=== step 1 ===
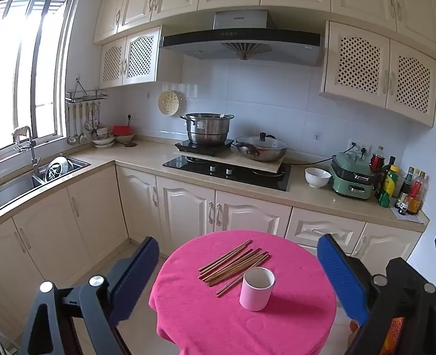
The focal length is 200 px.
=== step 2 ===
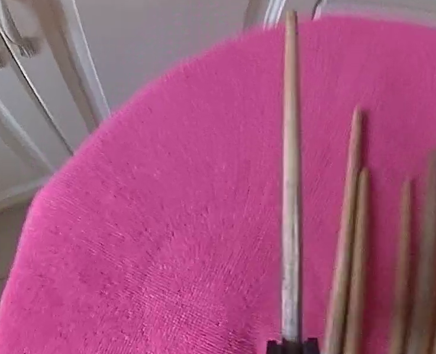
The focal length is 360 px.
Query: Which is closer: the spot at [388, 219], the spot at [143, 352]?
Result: the spot at [143, 352]
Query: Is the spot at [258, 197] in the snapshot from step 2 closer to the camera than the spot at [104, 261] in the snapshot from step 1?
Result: yes
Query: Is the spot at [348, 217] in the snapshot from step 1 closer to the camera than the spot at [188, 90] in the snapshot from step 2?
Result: no
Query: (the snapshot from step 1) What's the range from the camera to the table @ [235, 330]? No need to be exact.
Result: 0.41 m
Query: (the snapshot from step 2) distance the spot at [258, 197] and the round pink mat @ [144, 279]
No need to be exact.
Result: 0.06 m
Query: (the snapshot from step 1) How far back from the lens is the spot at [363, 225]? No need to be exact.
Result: 0.80 m
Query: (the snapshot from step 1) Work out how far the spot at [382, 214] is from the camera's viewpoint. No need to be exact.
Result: 0.78 m
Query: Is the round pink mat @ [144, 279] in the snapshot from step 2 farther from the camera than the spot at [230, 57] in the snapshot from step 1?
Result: no
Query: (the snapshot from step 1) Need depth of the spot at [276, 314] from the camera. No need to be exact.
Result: 0.45 m
